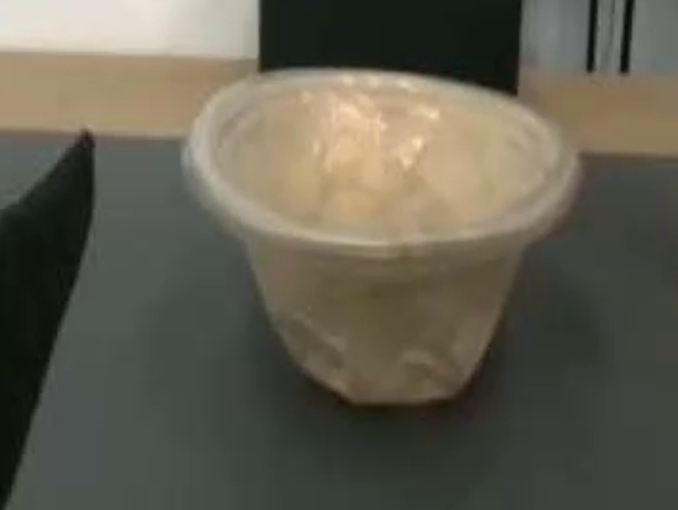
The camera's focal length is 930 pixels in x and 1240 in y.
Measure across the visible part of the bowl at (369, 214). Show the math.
True size ≈ 13.4 cm
Edges: (199, 116), (508, 294)
Size in the image = √((508 - 199)² + (294 - 116)²) = 357 px
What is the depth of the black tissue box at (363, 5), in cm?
69.2
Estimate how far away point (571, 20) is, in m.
2.963
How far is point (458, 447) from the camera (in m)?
0.333
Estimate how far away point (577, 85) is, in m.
0.797
